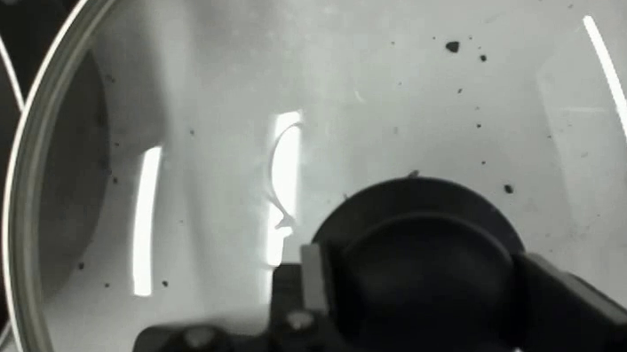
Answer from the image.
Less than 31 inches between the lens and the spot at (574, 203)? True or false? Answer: true
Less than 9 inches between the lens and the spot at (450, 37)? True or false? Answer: false
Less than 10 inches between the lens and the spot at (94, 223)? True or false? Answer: false
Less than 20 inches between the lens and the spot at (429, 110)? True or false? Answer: true
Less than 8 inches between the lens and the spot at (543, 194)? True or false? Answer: false
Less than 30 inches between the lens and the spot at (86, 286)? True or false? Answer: true
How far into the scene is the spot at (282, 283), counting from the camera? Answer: 5.8 inches
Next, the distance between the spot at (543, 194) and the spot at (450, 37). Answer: 3.6 inches
